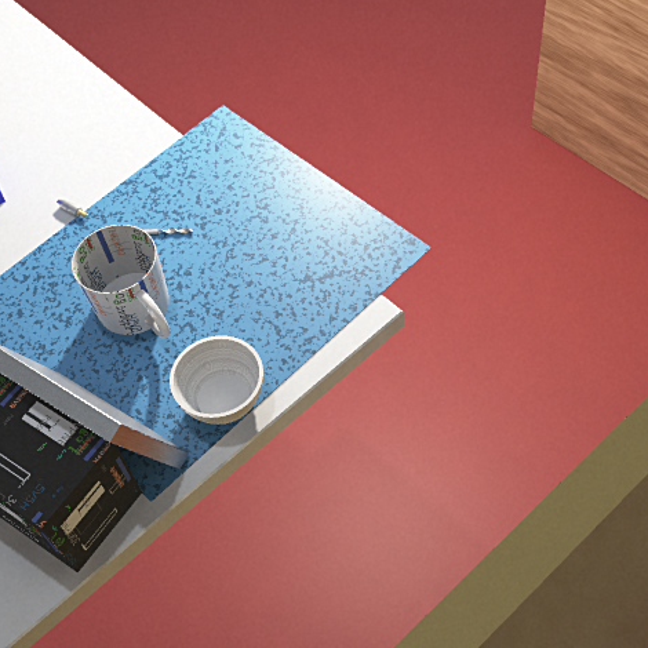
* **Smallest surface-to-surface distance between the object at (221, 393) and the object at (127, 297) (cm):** 2.8 cm
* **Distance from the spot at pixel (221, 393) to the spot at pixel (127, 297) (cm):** 12.6 cm
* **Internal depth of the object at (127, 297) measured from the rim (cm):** 7.3 cm
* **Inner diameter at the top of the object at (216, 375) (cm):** 7.9 cm
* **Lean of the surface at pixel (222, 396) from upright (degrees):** 90 degrees
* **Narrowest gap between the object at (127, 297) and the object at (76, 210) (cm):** 9.3 cm
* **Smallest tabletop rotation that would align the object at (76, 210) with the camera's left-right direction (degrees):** 35 degrees
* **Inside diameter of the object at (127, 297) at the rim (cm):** 8.0 cm
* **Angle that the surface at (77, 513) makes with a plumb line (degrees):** 0 degrees
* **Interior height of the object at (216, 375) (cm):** 3.9 cm
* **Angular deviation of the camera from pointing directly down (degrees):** 34 degrees
